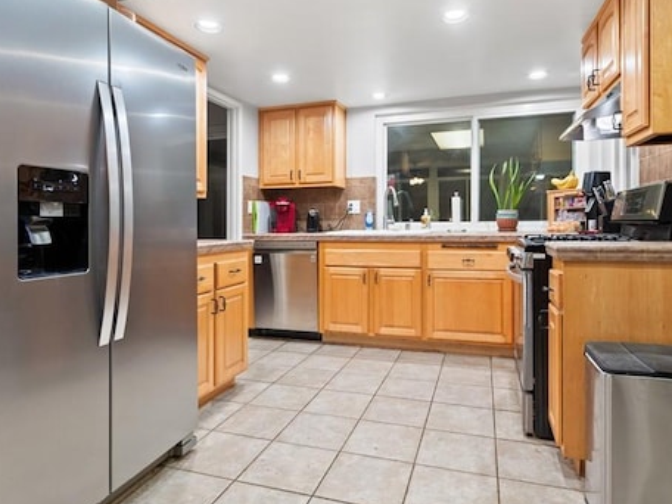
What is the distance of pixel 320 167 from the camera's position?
165 inches

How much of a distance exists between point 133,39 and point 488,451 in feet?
6.79

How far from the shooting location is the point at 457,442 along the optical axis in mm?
1960

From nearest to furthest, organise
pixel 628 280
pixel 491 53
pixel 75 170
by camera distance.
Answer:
pixel 75 170 → pixel 628 280 → pixel 491 53

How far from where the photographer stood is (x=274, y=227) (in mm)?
4452

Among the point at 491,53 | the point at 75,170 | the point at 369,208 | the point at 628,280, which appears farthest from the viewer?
the point at 369,208

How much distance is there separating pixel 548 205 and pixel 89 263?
299 cm

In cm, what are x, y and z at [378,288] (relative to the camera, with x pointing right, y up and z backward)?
(33, -28, -352)

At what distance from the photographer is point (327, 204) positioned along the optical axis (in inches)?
175

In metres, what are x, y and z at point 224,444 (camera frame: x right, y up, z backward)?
(-0.48, -0.84, -1.97)

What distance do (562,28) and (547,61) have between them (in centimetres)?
53

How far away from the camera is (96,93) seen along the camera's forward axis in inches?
54.2

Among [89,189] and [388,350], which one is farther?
[388,350]

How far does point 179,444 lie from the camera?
1.84 m

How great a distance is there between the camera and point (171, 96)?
1.72 metres

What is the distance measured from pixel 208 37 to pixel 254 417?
228cm

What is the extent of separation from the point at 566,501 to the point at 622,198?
1.48 m

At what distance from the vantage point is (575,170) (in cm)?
371

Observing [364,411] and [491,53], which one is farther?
[491,53]

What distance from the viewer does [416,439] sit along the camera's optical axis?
1991 mm

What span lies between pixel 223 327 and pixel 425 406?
1.15 m

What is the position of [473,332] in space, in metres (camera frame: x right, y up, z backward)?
(1.01, -0.59, -3.26)

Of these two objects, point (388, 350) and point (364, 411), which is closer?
point (364, 411)
